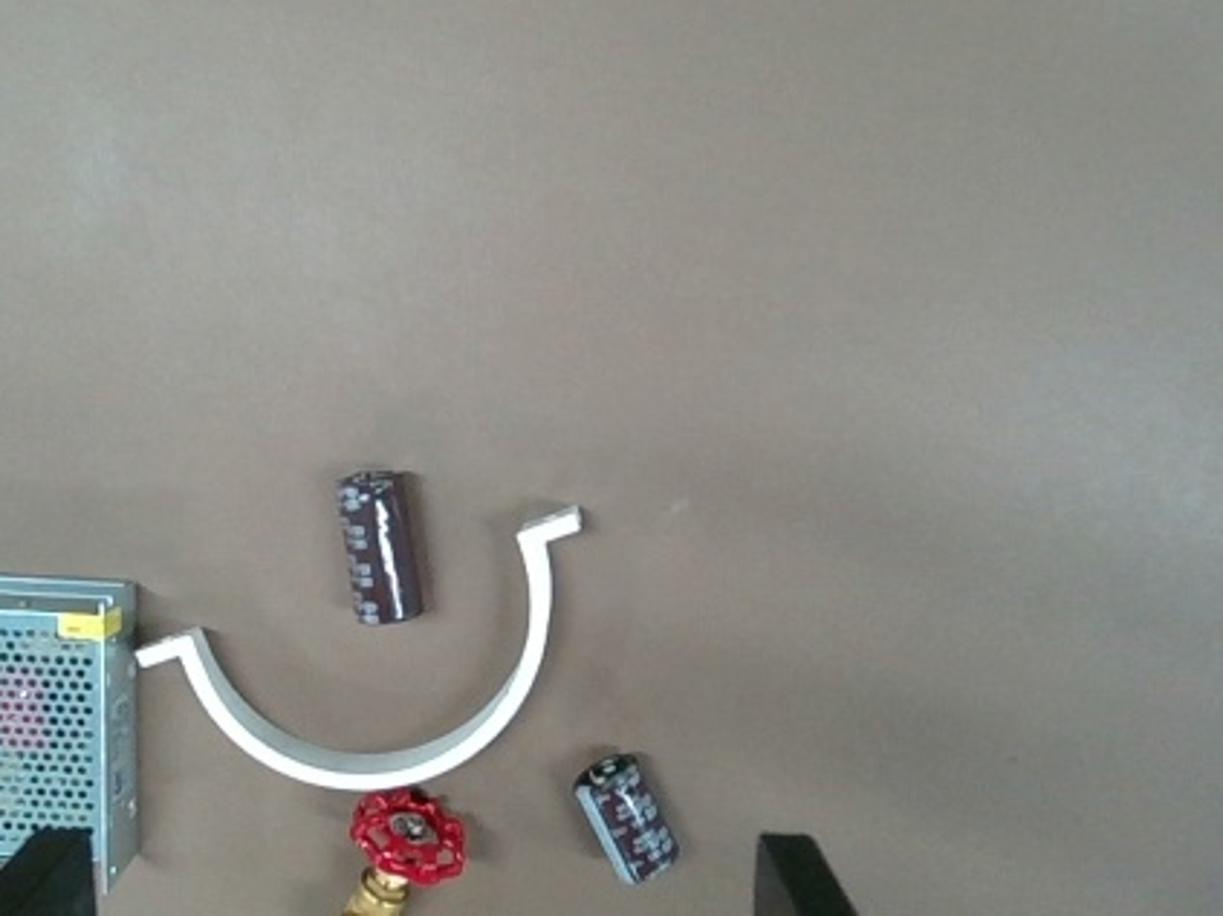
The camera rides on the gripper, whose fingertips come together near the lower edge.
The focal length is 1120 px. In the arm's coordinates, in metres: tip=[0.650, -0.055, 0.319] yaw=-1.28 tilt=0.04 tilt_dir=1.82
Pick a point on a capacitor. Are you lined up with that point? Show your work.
Capacitor: pixel (617, 798)
Spot straight below the gripper: (505, 550)
Error right in the picture ≈ 0.046 m
Error up in the picture ≈ -0.104 m
Picture right, in the arm's axes = (cos(yaw), sin(yaw)) = (cos(-1.28), sin(-1.28)) = (0.287, -0.958)
Picture up, in the arm's axes = (-sin(yaw), cos(yaw)) = (0.958, 0.287)
Move = error right × picture right + error up × picture up = 0.046 × (0.287, -0.958) + (-0.104) × (0.958, 0.287) = (-0.086, -0.074) m
Goal = tip + move = (0.650, -0.055) + (-0.086, -0.074) = (0.564, -0.129) m
Length of the move = √((-0.086)² + (-0.074)²) = 0.113 m
Lined up (within 0.02 m)? 0.113 ≥ 0.02, so no
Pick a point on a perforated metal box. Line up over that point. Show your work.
Perforated metal box: pixel (7, 674)
Spot straight below the gripper: (505, 550)
Error right in the picture ≈ -0.209 m
Error up in the picture ≈ -0.045 m
Picture right, in the arm's axes = (cos(yaw), sin(yaw)) = (cos(-1.28), sin(-1.28)) = (0.287, -0.958)
Picture up, in the arm's axes = (-sin(yaw), cos(yaw)) = (0.958, 0.287)
Move = error right × picture right + error up × picture up = -0.209 × (0.287, -0.958) + (-0.045) × (0.958, 0.287) = (-0.103, 0.187) m
Goal = tip + move = (0.650, -0.055) + (-0.103, 0.187) = (0.547, 0.132) m
Length of the move = √((-0.103)² + 0.187²) = 0.213 m
Lined up before moving (within 0.02 m)? 0.213 ≥ 0.02, so no
